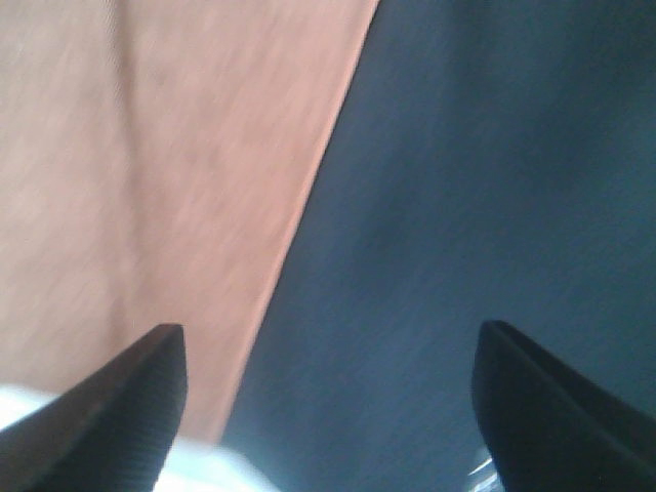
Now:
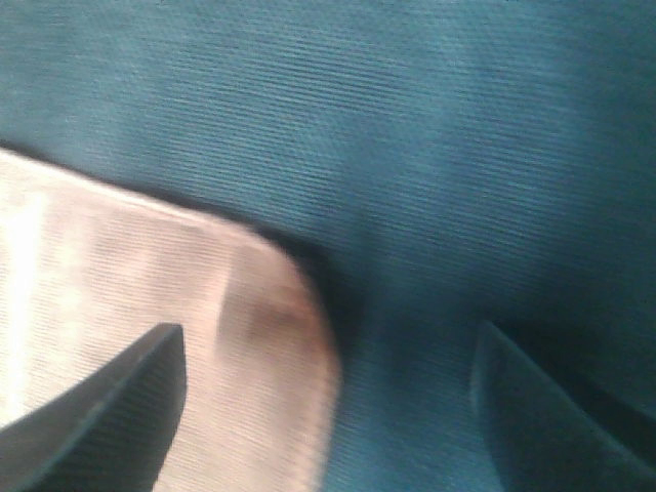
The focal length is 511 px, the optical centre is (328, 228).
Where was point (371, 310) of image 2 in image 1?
out of view
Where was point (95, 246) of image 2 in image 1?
out of view
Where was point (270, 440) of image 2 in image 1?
out of view
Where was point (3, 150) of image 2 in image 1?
out of view
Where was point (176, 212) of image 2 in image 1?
out of view
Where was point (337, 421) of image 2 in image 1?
out of view
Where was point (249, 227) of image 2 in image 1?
out of view
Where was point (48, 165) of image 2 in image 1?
out of view
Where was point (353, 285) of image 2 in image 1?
out of view
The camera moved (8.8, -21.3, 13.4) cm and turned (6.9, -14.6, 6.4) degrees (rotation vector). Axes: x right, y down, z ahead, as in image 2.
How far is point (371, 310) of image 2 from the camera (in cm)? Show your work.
In image 1: out of view, so can't triangulate
Depth: about 13.0 cm
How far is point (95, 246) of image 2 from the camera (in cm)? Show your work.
In image 1: out of view, so can't triangulate
Depth: about 14.8 cm
